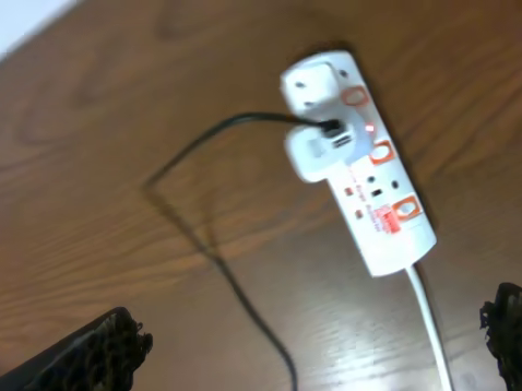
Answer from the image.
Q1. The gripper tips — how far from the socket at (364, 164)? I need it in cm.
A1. 23.7

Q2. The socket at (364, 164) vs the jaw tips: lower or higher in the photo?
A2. higher

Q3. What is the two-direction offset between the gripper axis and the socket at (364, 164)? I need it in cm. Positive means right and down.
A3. (5.5, 3.5)

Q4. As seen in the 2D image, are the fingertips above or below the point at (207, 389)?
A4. above

